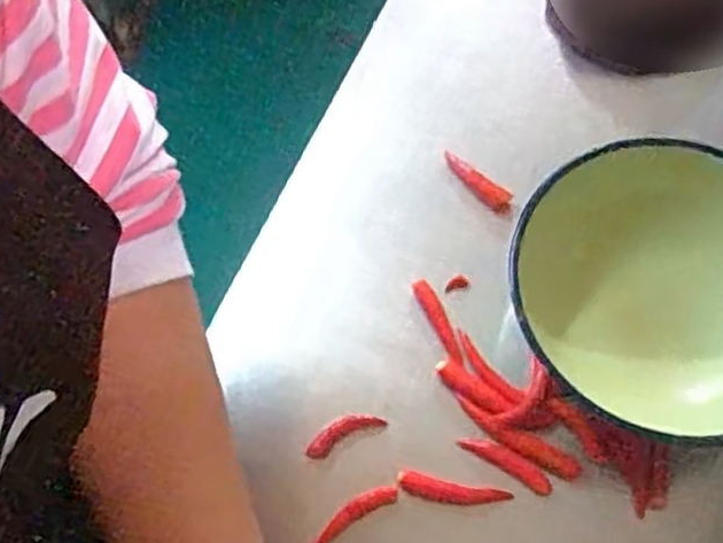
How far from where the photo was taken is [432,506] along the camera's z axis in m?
0.451

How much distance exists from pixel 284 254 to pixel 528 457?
0.207m

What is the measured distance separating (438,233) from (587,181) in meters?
0.115

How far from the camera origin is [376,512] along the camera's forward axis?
44.9cm

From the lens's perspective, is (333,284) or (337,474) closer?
(337,474)

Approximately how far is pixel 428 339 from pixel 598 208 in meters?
0.131

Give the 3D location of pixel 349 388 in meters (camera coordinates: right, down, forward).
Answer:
(-0.007, 0.072, 0.485)

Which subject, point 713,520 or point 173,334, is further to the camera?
point 713,520

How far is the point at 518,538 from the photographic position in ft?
1.444

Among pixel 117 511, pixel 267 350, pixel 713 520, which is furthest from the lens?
pixel 267 350

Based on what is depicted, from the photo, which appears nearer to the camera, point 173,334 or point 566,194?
point 173,334

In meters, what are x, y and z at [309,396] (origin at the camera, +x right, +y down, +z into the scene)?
(-0.032, 0.077, 0.486)

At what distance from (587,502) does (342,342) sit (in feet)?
0.582

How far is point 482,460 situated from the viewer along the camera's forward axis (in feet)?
1.495

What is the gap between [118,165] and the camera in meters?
0.310

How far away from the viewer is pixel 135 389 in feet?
1.072

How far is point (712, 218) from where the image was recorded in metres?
0.427

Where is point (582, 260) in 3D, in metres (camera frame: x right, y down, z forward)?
(0.129, -0.007, 0.448)

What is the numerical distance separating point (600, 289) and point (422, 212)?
14.1cm

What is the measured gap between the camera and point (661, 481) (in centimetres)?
43.6

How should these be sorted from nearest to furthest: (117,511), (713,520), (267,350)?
(117,511) < (713,520) < (267,350)

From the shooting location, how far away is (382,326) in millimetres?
498

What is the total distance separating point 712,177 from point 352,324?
0.767 feet
